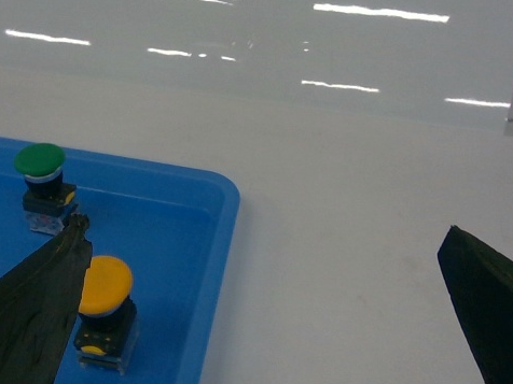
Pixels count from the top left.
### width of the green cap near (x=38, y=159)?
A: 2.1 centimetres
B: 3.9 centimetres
B

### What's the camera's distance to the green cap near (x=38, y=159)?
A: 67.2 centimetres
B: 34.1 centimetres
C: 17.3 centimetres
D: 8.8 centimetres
B

